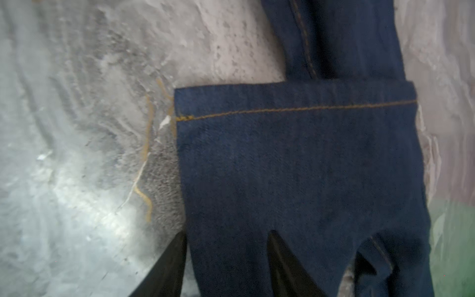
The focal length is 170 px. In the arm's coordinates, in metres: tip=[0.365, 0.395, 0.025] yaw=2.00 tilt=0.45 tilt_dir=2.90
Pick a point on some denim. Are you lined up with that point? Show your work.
Denim: pixel (296, 159)
Going straight down, the gripper lands at: (225, 232)
Error right in the image ≈ 0.041 m
Error up in the image ≈ 0.043 m
Image right, in the arm's axes = (cos(yaw), sin(yaw)) = (cos(2.00), sin(2.00)) = (-0.416, 0.909)
Image up, in the arm's axes = (-sin(yaw), cos(yaw)) = (-0.909, -0.416)
Move = error right · image right + error up · image up = 0.041 · (-0.416, 0.909) + 0.043 · (-0.909, -0.416) = (-0.056, 0.019) m
New position = tip + move = (0.365, 0.395) + (-0.056, 0.019) = (0.309, 0.414) m
Length of the move = √((-0.056)² + 0.019²) = 0.059 m
Lined up (within 0.02 m)? 0.059 ≥ 0.02, so no
